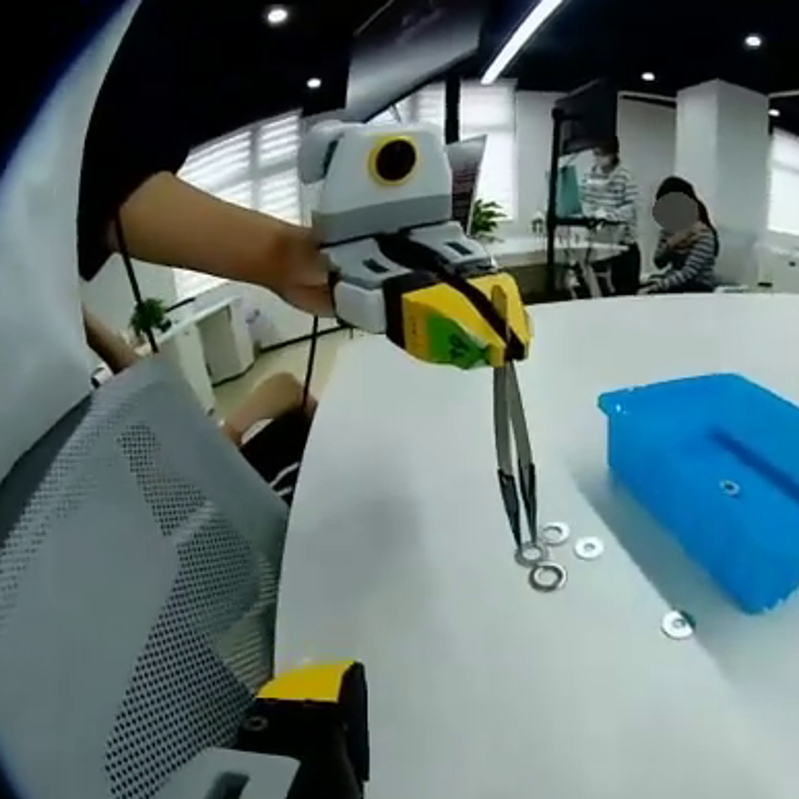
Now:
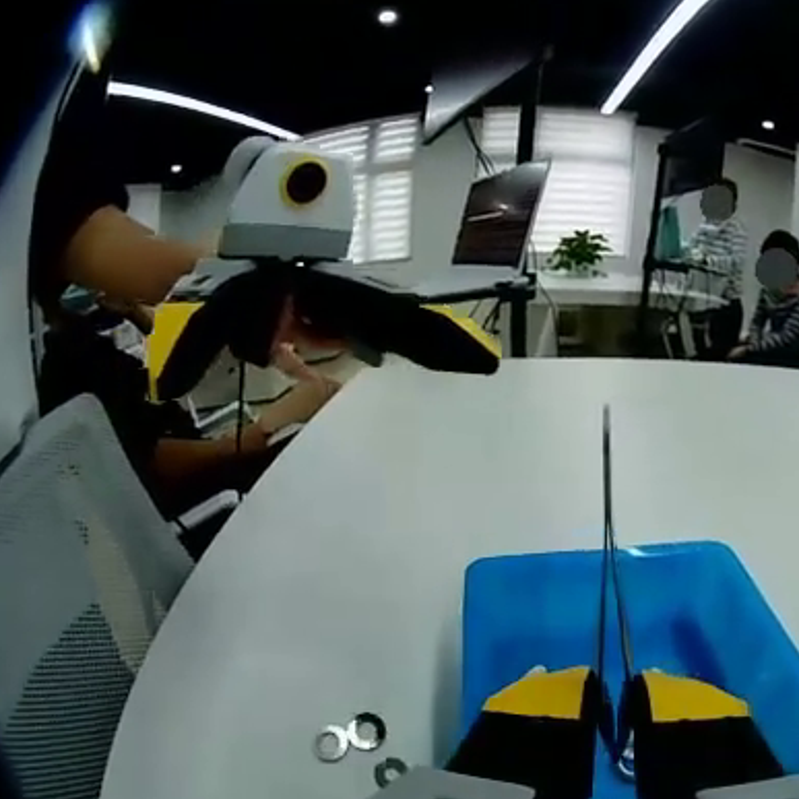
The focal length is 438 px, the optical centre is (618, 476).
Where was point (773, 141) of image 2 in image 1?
[652, 91]
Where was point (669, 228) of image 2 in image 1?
[568, 186]
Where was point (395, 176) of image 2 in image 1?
[282, 177]
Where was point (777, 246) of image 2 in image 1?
[674, 191]
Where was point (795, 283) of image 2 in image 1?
[694, 223]
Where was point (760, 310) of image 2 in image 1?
[662, 251]
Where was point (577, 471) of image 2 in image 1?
[592, 374]
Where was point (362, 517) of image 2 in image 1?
[442, 427]
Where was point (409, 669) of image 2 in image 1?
[560, 495]
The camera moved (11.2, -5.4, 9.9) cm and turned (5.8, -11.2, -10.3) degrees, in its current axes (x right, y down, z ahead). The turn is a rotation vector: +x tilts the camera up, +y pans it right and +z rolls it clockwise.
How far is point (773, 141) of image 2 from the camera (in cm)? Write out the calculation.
Match in image 1: (652, 91)
Lens distortion: too large to triangulate
Depth by eye ≈ 344.8 cm
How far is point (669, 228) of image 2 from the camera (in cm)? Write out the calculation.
Match in image 1: (568, 186)
Lens distortion: too large to triangulate
Depth by eye ≈ 162.5 cm
